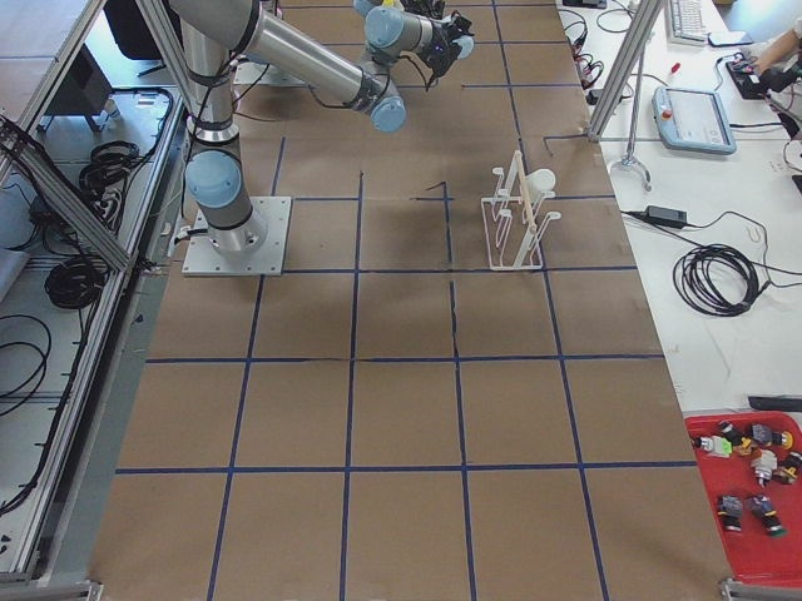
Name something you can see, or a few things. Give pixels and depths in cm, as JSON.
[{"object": "white ikea cup", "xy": [540, 183], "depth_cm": 112.6}, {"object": "white wire cup rack", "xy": [510, 247], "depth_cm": 119.7}, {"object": "coiled black cable", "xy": [719, 278], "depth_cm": 124.4}, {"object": "aluminium frame post", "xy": [642, 24], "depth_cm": 109.7}, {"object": "teach pendant tablet", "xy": [694, 120], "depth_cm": 152.1}, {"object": "white keyboard", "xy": [684, 25], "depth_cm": 176.2}]
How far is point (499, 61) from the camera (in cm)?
159.9
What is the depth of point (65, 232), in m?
1.937
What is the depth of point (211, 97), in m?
0.988
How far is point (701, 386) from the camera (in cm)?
110.0
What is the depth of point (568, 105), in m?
1.487
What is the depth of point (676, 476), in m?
0.930
